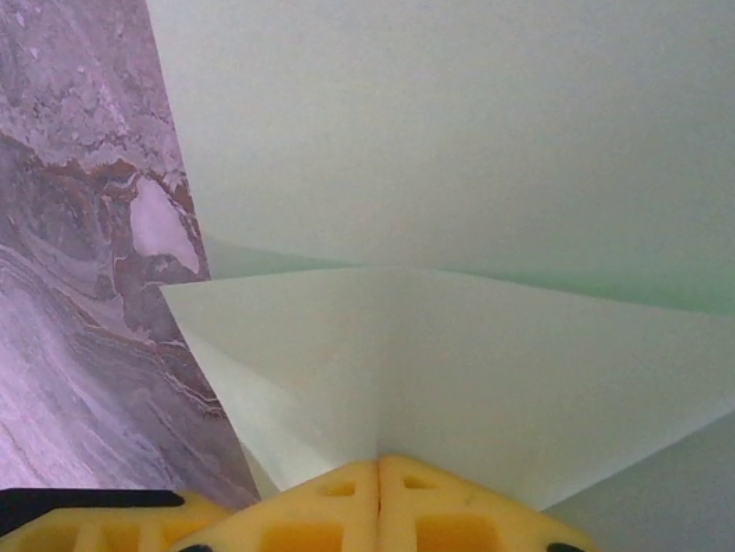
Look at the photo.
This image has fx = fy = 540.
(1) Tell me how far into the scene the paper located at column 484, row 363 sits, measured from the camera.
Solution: 0.072 metres
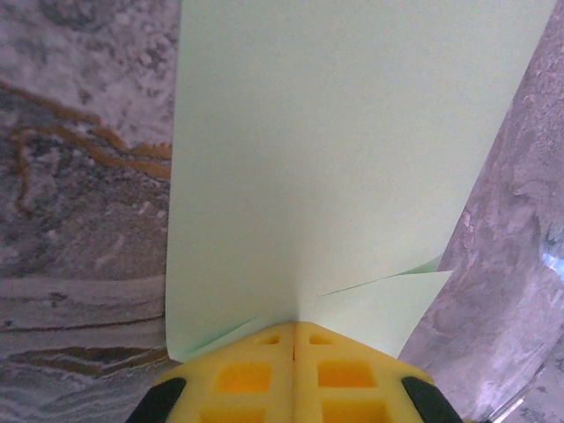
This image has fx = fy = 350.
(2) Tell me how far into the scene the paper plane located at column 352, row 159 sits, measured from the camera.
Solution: 0.078 metres
